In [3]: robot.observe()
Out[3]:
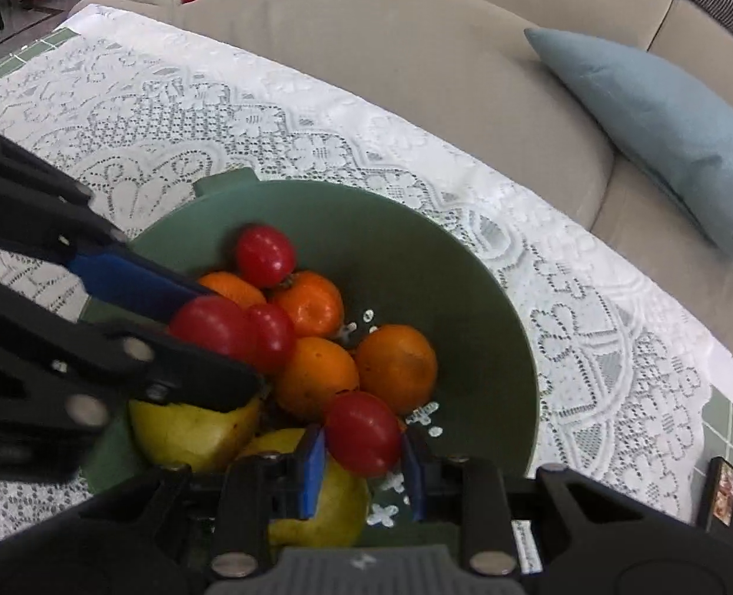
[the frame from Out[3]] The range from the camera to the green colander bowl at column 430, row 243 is 22.2 centimeters.
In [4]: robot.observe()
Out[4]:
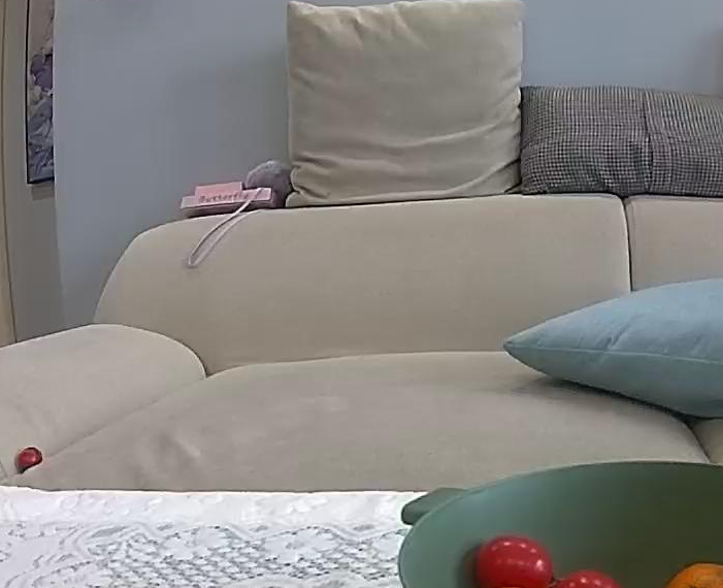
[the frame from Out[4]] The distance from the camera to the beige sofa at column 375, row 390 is 89.0 centimeters.
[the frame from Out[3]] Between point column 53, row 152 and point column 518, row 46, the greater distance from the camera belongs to point column 518, row 46.
